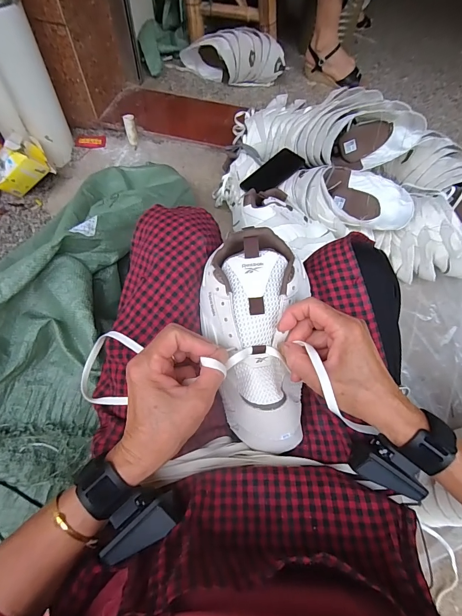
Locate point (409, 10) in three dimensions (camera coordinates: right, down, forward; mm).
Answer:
(741, -1238, 1380)

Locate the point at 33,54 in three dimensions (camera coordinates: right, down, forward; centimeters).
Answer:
(-48.3, -62.0, 81.1)

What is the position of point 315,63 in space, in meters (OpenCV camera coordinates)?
(0.277, -0.803, 1.091)

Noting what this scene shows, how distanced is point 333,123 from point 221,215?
347 mm

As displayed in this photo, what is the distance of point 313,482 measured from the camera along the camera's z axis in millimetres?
311

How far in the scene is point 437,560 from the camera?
623mm

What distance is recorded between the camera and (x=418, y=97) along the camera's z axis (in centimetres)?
112.6

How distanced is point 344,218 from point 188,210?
447 mm

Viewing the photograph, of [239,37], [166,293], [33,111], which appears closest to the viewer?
[166,293]

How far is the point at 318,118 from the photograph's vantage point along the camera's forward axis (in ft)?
2.59

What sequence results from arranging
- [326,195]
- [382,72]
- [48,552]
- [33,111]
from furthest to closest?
[382,72], [33,111], [326,195], [48,552]

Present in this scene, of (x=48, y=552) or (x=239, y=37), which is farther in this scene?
(x=239, y=37)

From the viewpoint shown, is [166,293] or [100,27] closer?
[166,293]

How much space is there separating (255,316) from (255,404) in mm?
86

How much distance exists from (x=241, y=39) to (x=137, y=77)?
0.36 metres

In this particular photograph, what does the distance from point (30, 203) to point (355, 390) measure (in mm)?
1077

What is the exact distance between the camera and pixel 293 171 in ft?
2.66

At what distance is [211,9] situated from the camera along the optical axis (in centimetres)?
107.1

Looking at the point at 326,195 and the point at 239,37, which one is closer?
the point at 326,195

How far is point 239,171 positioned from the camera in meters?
0.83

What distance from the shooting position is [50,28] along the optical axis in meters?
0.81

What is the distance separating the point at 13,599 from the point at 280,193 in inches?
29.05

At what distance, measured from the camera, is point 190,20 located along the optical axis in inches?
43.16
